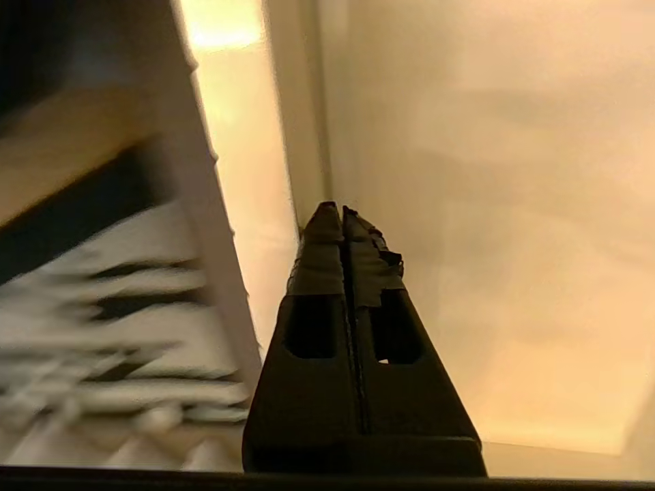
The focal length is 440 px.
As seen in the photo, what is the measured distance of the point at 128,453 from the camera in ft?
2.90

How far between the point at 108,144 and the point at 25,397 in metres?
0.66

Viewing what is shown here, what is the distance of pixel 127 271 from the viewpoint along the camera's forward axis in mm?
667

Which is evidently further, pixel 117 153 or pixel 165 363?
pixel 165 363

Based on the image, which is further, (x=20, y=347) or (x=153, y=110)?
(x=20, y=347)

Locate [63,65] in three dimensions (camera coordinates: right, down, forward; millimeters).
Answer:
(-314, -215, 496)

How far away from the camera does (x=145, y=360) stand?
78.5 centimetres

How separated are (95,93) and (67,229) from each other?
226mm

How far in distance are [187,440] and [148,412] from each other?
0.11 meters

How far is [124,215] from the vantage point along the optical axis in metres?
0.61

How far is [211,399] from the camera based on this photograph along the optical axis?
32.72 inches

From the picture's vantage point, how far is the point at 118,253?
0.65 m

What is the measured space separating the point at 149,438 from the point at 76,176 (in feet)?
2.07

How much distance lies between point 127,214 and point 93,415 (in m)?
0.55

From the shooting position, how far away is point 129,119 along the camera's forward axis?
1.739 ft

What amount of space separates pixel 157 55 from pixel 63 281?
0.42 meters

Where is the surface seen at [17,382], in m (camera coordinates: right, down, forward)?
(-0.638, 0.283, 0.846)

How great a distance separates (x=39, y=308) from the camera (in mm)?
728

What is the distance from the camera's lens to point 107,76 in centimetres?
50.2

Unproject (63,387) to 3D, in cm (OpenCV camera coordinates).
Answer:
(-54.0, 28.9, 84.8)

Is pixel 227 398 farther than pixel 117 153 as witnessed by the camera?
Yes
